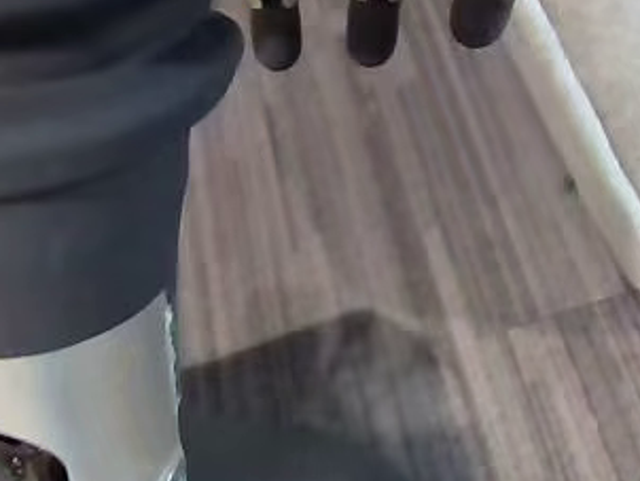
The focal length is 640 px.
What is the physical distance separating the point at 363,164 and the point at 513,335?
0.244 meters

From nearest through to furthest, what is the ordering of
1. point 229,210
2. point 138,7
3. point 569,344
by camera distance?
point 138,7
point 569,344
point 229,210

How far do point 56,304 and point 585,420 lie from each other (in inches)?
22.21

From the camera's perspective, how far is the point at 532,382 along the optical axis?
0.572 metres

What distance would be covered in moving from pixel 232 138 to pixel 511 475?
0.497 metres

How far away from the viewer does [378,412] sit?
618 mm

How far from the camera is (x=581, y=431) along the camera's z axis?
0.546 m

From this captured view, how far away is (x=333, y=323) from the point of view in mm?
668

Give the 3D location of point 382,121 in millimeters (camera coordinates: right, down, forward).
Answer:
(71, -136, 724)

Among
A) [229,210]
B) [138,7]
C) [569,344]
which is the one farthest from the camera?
[229,210]

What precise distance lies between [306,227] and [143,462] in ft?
2.139

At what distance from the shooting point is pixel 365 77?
755 mm

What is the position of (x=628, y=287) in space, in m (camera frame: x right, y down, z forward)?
(0.258, 0.037, 0.562)

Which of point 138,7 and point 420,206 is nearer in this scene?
point 138,7

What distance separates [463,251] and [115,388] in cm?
59.2

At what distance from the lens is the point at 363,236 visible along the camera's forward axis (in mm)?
685

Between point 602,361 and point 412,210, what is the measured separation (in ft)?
0.727

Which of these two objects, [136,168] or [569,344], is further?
[569,344]

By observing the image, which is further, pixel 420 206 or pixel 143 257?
pixel 420 206

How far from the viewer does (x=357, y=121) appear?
0.739m

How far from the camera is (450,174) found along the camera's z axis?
26.21 inches

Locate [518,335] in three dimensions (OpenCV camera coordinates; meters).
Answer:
(0.174, 0.082, 0.587)

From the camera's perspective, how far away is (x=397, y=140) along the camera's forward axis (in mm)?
706
